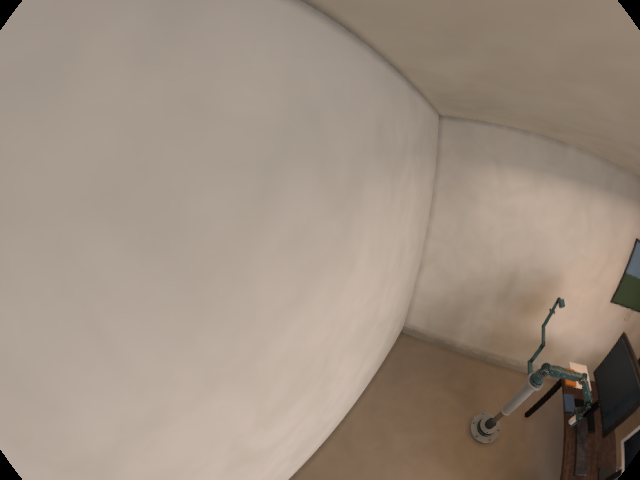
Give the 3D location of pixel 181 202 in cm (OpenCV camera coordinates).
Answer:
(-21.4, -5.8, 30.9)

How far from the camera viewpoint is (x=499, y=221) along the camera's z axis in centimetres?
178.5

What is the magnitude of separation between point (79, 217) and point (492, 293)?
294.6cm

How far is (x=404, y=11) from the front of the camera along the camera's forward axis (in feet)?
1.117

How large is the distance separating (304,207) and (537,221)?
7.693 feet

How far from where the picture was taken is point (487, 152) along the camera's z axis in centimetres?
165.8

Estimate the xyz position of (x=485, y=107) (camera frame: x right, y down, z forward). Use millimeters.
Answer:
(1121, -897, 1093)

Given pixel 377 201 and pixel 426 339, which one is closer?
pixel 377 201

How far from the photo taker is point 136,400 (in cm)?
26.6

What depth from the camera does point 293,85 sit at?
1.368 ft

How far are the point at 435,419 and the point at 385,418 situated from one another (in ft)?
1.763

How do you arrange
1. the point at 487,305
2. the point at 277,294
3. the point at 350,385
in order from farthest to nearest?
the point at 487,305, the point at 350,385, the point at 277,294

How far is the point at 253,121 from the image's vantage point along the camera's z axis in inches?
14.68

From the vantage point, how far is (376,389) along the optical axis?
2.079 metres

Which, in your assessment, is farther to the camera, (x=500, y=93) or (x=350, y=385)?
(x=350, y=385)

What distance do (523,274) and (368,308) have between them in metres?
1.930

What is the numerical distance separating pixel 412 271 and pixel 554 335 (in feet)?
6.998

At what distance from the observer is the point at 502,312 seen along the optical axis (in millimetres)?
1969

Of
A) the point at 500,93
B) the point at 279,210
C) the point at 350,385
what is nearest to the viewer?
the point at 279,210

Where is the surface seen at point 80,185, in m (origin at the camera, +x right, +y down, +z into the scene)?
(-0.303, -0.069, 0.172)

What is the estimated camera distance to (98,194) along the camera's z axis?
0.197 m

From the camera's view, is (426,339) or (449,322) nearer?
(449,322)

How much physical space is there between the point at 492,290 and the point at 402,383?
56.60 inches
